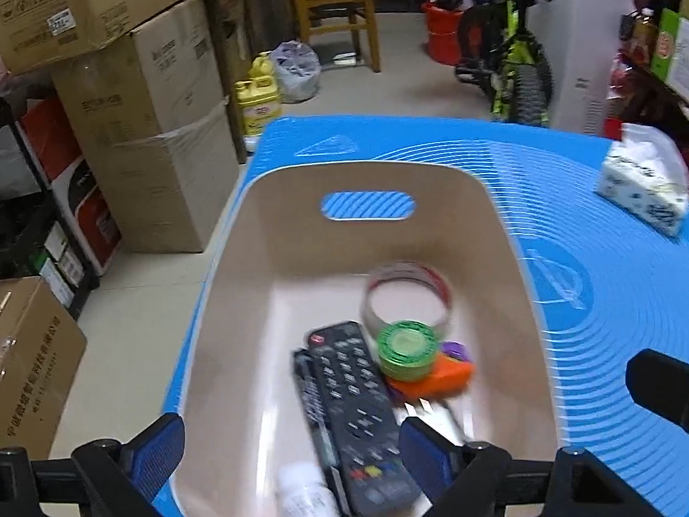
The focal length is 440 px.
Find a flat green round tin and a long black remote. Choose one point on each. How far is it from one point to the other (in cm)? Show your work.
Flat green round tin: pixel (405, 350), depth ~ 32.1 cm
Long black remote: pixel (361, 424), depth ~ 30.6 cm
Gap across the image ~ 6.3 cm
Depth gap = 32.1 - 30.6 = 1.5 cm
Straight-line distance = sqrt(gap across the image**2 + depth gap**2) = sqrt(6.3**2 + 1.5**2) = 6.5 cm
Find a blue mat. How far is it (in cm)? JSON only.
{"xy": [604, 357], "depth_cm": 33.4}
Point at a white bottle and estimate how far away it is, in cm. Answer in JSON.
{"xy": [306, 500], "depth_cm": 26.8}
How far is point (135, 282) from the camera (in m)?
1.14
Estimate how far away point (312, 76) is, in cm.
164.1
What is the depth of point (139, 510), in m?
0.07
